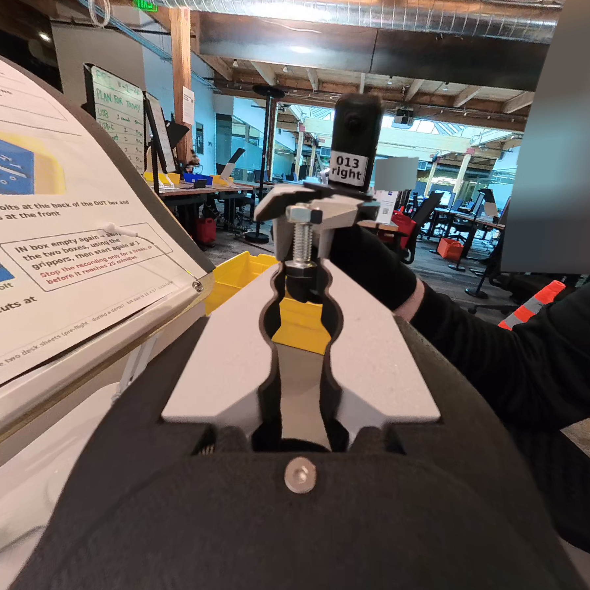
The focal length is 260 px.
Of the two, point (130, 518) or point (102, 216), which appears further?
point (102, 216)

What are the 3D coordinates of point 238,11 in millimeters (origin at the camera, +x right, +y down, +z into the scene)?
(-649, -3311, 3060)

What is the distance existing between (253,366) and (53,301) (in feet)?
0.591

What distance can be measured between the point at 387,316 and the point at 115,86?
133.5cm

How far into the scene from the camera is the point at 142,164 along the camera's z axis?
116.5 cm

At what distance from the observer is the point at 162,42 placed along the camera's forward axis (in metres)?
4.988

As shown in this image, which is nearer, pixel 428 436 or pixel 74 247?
pixel 428 436

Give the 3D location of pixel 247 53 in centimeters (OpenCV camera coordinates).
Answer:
(-65.8, -339.8, 369.2)

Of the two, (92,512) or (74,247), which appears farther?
(74,247)

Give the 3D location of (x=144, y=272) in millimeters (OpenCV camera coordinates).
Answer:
(-136, -20, 246)

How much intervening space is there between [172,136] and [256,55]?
8.278 feet

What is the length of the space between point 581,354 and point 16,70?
2.180ft

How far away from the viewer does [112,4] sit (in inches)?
156.74

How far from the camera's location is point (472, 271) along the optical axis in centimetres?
399.1

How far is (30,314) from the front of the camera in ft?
0.545

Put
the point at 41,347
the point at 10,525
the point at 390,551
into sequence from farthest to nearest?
1. the point at 10,525
2. the point at 41,347
3. the point at 390,551

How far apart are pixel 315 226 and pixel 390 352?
108mm

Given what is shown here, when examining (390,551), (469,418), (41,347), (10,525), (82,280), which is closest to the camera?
(390,551)

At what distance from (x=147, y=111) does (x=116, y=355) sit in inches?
53.52

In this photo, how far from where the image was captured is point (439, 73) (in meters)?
3.326

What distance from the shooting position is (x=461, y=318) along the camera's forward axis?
1.050 feet

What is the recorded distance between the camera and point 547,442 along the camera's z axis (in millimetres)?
342

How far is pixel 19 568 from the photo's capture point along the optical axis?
0.667 ft
